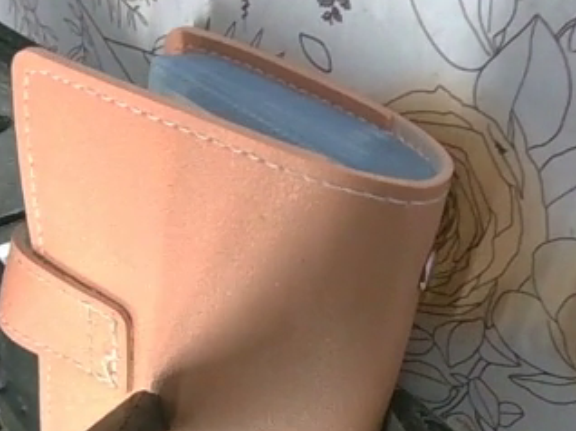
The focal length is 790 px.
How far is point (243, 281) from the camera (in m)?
0.12
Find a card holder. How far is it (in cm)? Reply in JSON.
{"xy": [218, 258], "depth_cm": 12.5}
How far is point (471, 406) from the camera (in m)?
0.14
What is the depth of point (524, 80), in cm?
11.2
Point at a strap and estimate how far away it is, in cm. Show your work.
Location: (57, 316)
Edge pixels: (5, 271), (131, 377)
Span in pixels = sqrt((131 - 5)^2 + (377 - 271)^2) = 165 px
True span ≈ 3.3 cm
Distance = focal length * true span / span in pixels = 790 * 3.3 / 165 = 15.8 cm
